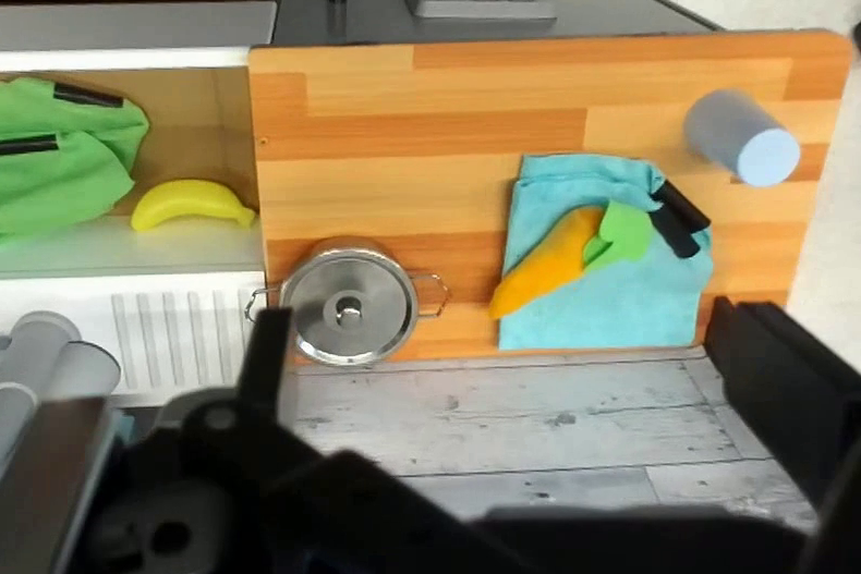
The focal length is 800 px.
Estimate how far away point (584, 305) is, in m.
0.580
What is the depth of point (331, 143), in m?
0.538
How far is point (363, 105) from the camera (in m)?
0.526
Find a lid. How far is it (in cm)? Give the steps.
Pixel: (350, 291)
Edge pixels: (331, 251), (373, 362)
Apparent size = √((373 − 331)² + (362 − 251)²) = 119 px
Real size ≈ 8.6 cm
Depth = focal length × real size ÷ apparent size = 800 × 8.6 ÷ 119 = 57.8 cm
